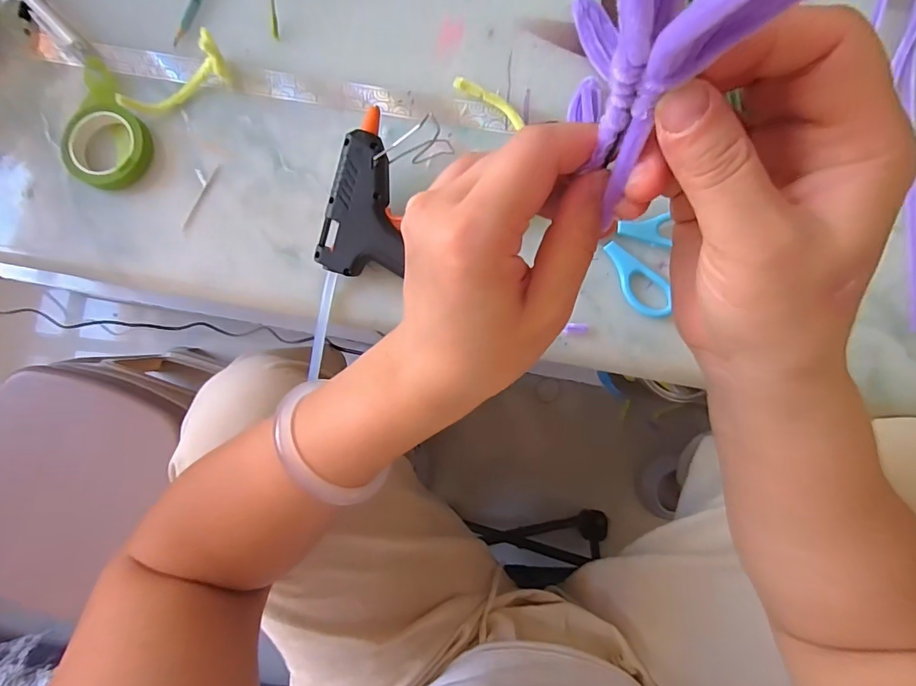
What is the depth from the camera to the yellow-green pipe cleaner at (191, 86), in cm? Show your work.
Opposite edges: (121, 106), (211, 35)
Physical size parallel to the image plane ≈ 8.6 cm
Apparent size = √((211 − 121)² + (106 − 35)²) = 115 px
Focal length ≈ 450 px
Depth = focal length × physical size ÷ apparent size = 450 × 8.6 ÷ 115 = 33.7 cm
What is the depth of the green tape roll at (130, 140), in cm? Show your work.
Opposite edges: (60, 148), (154, 149)
Physical size parallel to the image plane ≈ 7.1 cm
Apparent size = √((154 − 60)² + (149 − 148)²) = 94 px
Depth = focal length × physical size ÷ apparent size = 450 × 7.1 ÷ 94 = 34.0 cm
